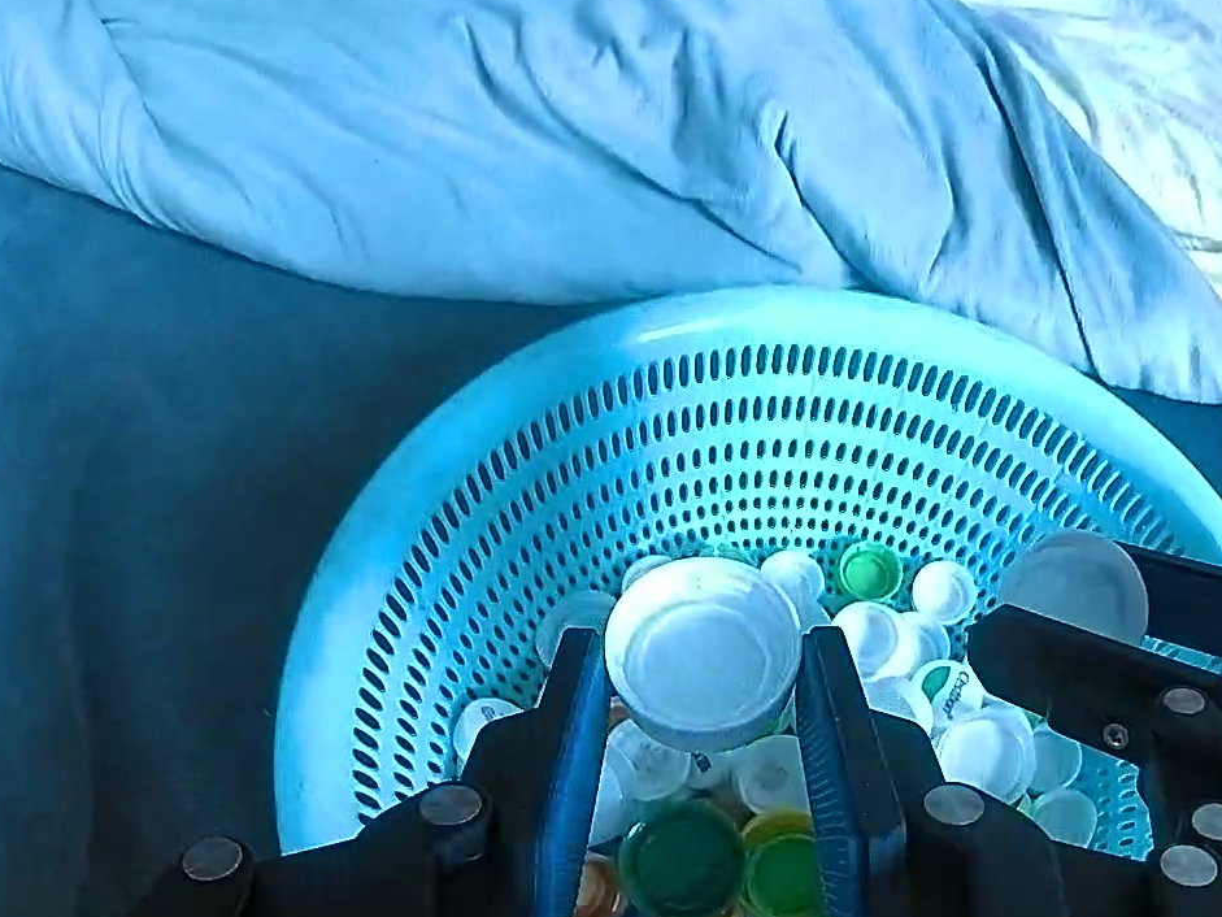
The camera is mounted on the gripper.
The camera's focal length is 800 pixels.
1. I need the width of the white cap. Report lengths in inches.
1.1 inches
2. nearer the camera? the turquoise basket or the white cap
the white cap
